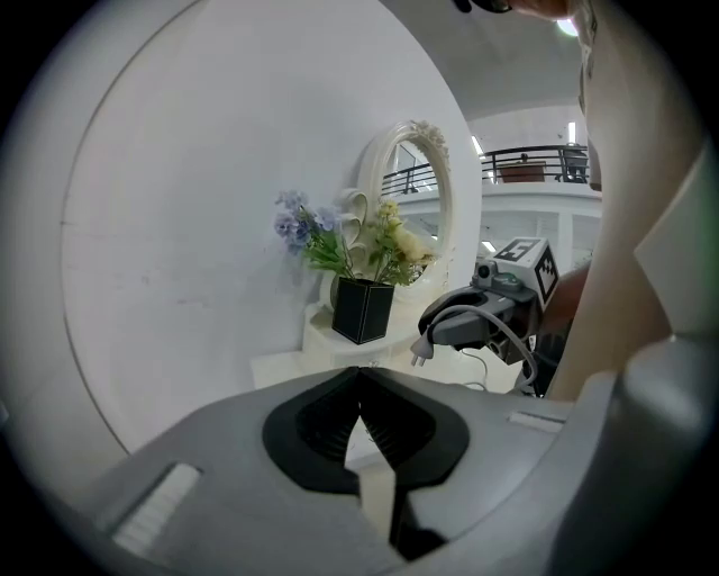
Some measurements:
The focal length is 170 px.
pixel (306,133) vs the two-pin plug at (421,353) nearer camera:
The two-pin plug at (421,353)
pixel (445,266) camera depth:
733 mm
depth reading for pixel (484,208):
2423 mm
